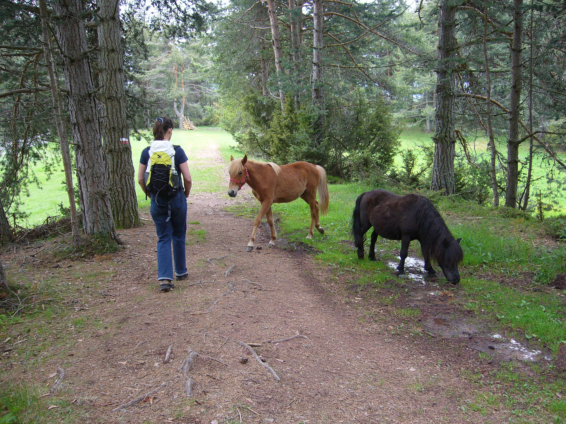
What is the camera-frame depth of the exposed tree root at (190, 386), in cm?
350.9
